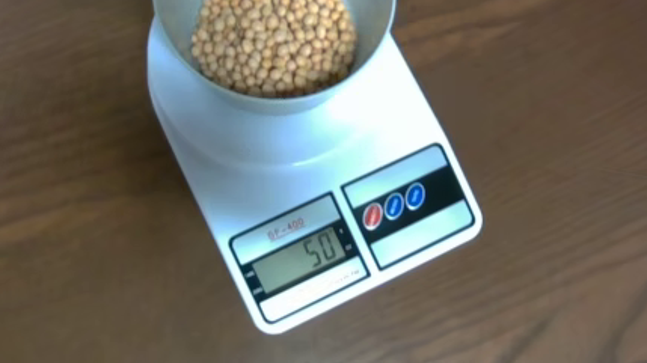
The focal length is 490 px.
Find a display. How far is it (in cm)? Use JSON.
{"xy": [314, 253], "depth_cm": 28.6}
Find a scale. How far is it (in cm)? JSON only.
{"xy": [332, 190], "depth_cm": 28.9}
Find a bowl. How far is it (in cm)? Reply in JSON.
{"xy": [174, 6], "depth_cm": 24.8}
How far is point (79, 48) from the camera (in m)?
0.317
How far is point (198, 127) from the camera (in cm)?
26.7
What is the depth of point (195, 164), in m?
0.284
